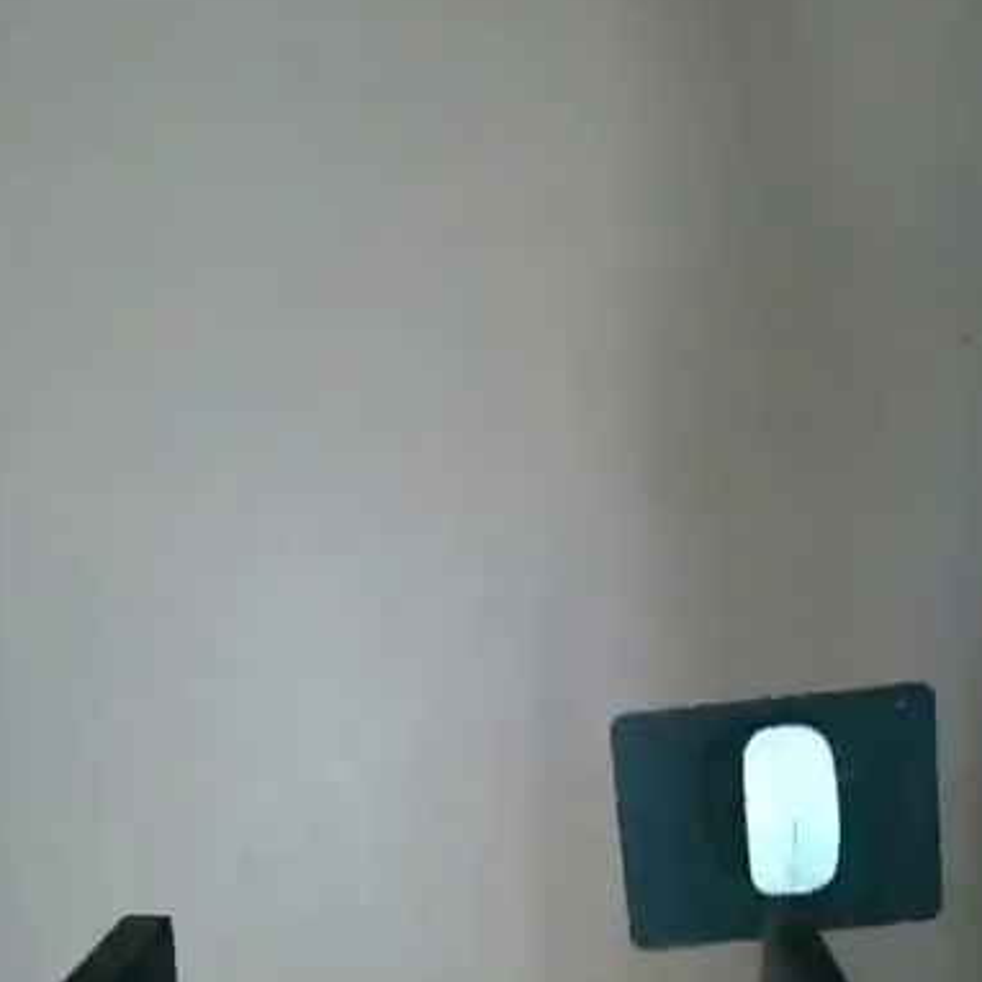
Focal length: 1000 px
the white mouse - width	5.9 cm
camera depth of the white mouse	62.3 cm
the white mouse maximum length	11.2 cm
